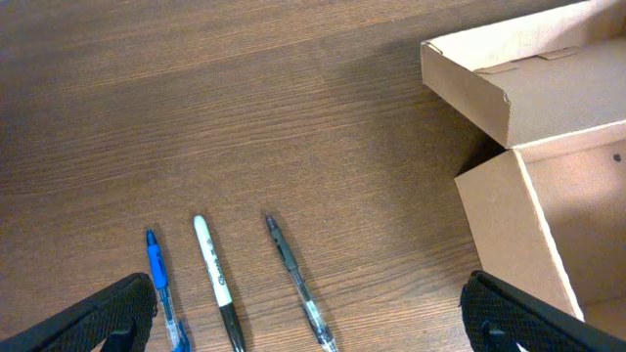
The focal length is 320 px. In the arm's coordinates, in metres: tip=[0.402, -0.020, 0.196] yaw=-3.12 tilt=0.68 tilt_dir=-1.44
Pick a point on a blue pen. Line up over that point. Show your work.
Blue pen: pixel (177, 335)
Spot straight below the gripper: (332, 260)
Offset right in the image ~ -0.140 m
Offset up in the image ~ -0.068 m
Image right, in the arm's axes = (cos(yaw), sin(yaw)) = (cos(-3.12), sin(-3.12)) = (-1.000, -0.022)
Image up, in the arm's axes = (-sin(yaw), cos(yaw)) = (0.022, -1.000)
Move = offset right * image right + offset up * image up = -0.140 * (-1.000, -0.022) + (-0.068) * (0.022, -1.000) = (0.139, 0.071) m
Target = tip + move = (0.402, -0.020) + (0.139, 0.071) = (0.541, 0.051) m
Length of the move = sqrt(0.139**2 + 0.071**2) = 0.156 m
Lined up before the move (within 0.02 m)? 0.156 >= 0.02, so no
